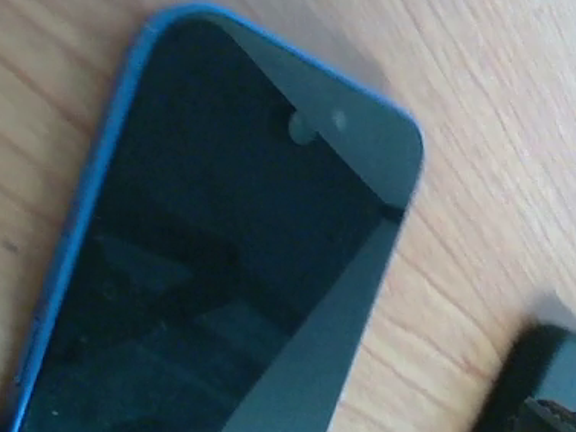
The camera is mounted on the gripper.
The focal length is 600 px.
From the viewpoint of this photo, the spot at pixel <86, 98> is 94 mm away.
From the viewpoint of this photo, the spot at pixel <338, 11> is 124 mm away.
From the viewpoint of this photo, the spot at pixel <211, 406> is 119 mm away.
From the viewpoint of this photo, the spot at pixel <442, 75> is 149 mm away.
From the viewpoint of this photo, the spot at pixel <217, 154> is 107 mm away.
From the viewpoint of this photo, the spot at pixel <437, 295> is 167 mm away.
